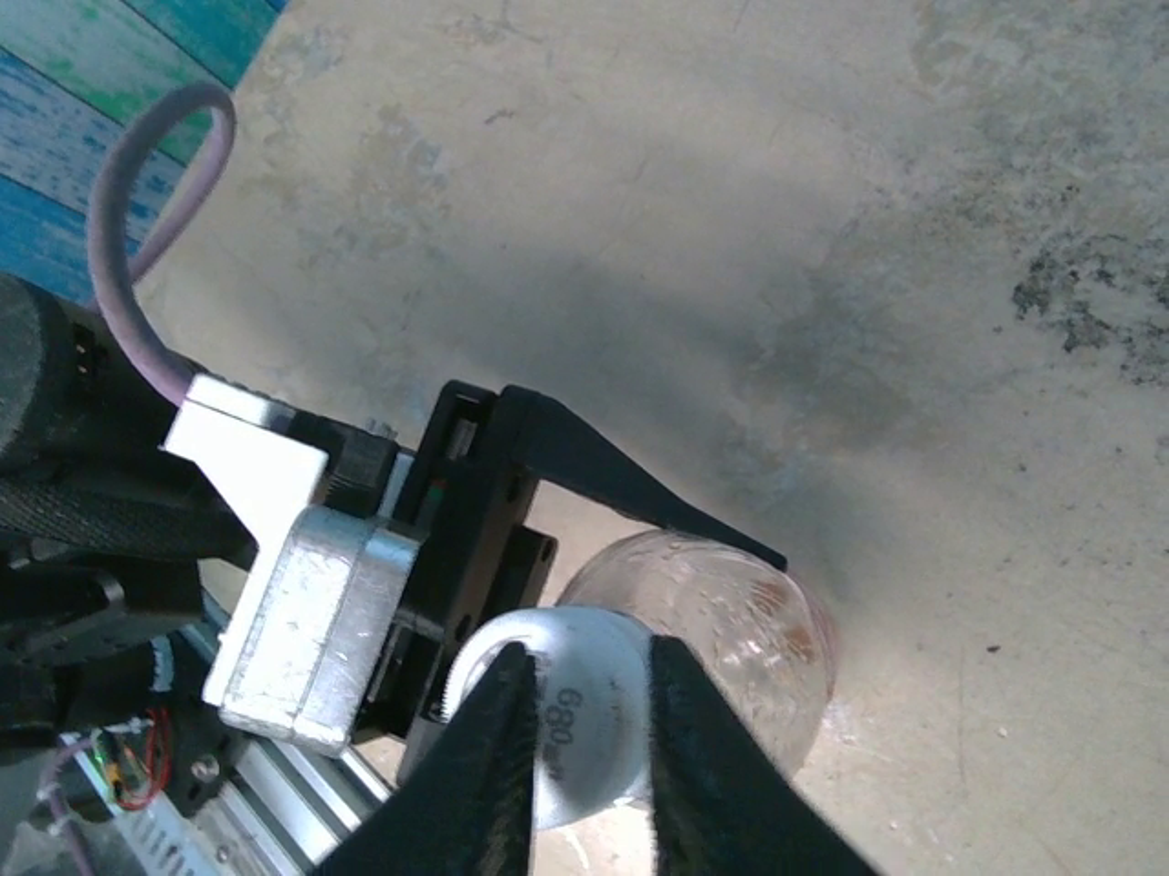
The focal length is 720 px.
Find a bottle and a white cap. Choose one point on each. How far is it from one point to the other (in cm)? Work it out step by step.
Bottle: at (757, 630), depth: about 17.1 cm
White cap: at (590, 652), depth: about 9.9 cm
Offset in the image plane: about 4.4 cm
Depth offset = 17.1 - 9.9 = 7.2 cm
Straight-line distance = sqrt(offset in the image plane^2 + depth offset^2) = sqrt(4.4^2 + 7.2^2) = 8.4 cm
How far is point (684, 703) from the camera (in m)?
0.074
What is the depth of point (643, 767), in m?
0.098
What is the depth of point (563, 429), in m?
0.190
